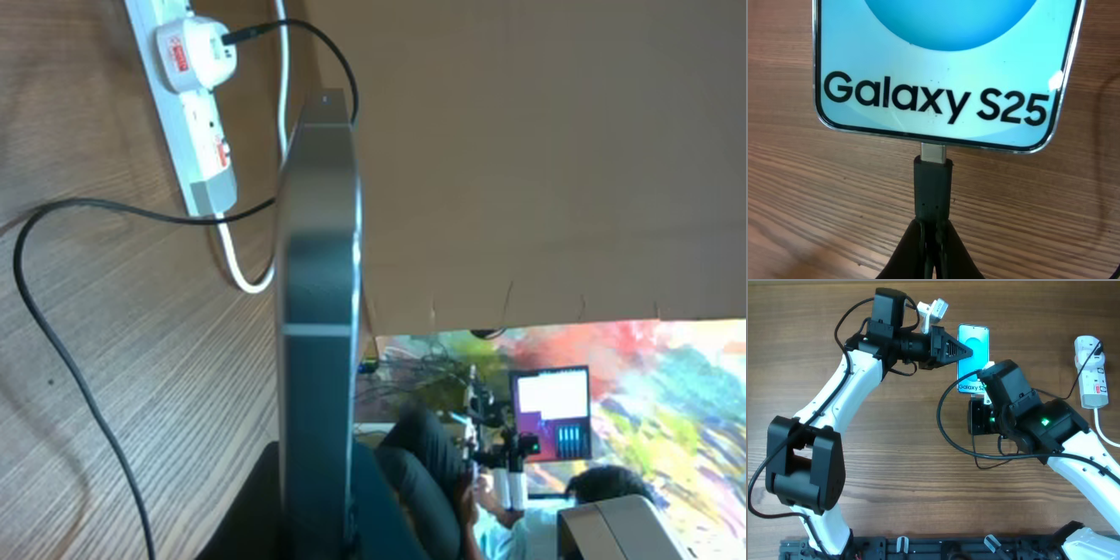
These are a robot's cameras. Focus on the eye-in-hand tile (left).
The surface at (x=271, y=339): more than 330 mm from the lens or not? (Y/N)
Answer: Y
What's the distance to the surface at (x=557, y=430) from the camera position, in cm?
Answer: 235.9 cm.
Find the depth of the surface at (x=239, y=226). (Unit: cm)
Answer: It's 52.9 cm away.
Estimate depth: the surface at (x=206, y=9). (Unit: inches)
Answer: It's about 19.6 in away.
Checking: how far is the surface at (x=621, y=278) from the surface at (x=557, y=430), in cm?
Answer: I get 169.6 cm.
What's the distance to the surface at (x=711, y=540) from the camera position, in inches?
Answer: I'd estimate 102.8 in.
